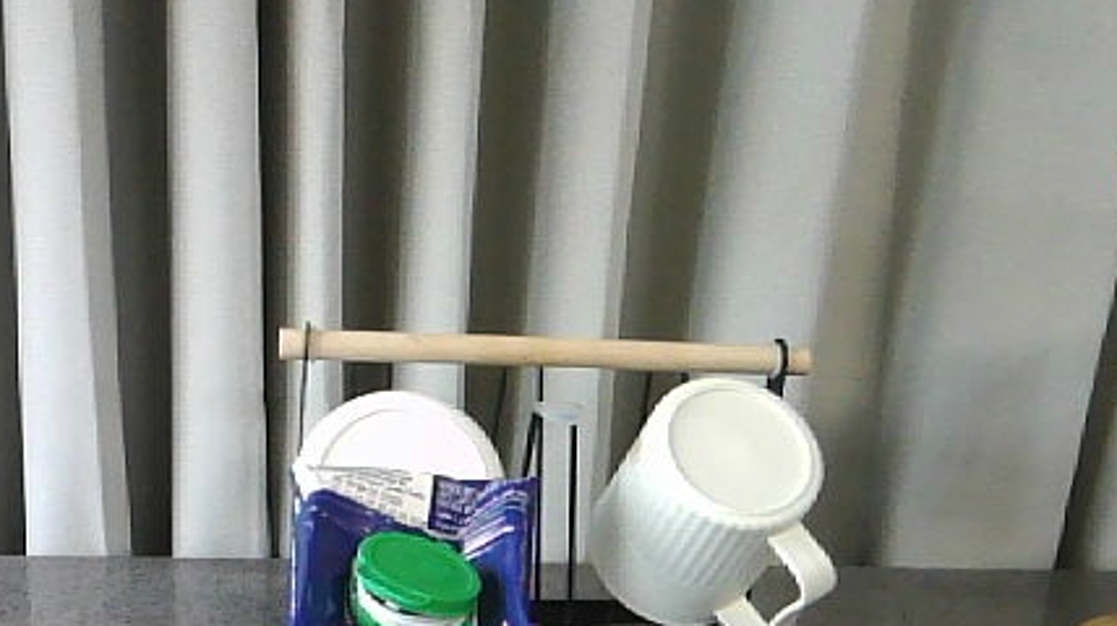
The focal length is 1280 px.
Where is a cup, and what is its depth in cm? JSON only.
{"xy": [716, 483], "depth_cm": 53.1}
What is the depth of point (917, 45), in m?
0.753
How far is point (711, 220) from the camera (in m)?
0.756
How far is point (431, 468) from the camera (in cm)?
51.3
